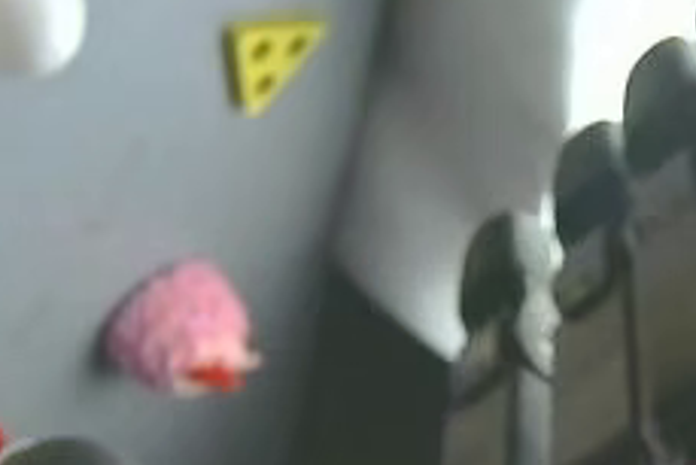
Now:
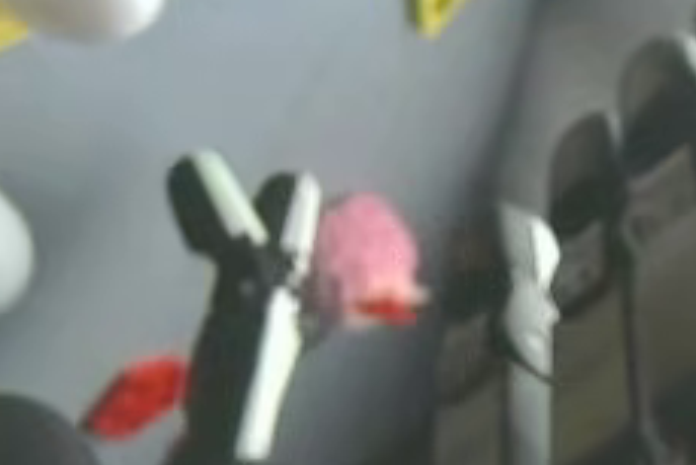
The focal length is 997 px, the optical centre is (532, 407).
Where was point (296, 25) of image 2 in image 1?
[108, 108]
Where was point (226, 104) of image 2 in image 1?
[35, 184]
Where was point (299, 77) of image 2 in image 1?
[113, 156]
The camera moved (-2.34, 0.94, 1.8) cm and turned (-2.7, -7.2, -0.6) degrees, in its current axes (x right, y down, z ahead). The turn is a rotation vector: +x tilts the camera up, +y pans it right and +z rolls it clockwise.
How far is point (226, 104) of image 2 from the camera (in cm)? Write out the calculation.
Same point in image 1: (35, 184)
Lens distortion: small
Corrected for the turn = (35, 184) rotated by (2.7, 7.2, 0.6) degrees = (181, 143)
Disparity in x = 181 − 226 = -45 px
Pixels from centre = 181 − 532 = -351 px
Depth = (focal length × move right − pixels from centre × move ahead) ÷ disparity = (997 × (-2.34) − (-351) × 1.8) ÷ (-45) = (-2332.98 − (-631.8)) ÷ (-45) = -1701.18 ÷ (-45) = 37.8 cm
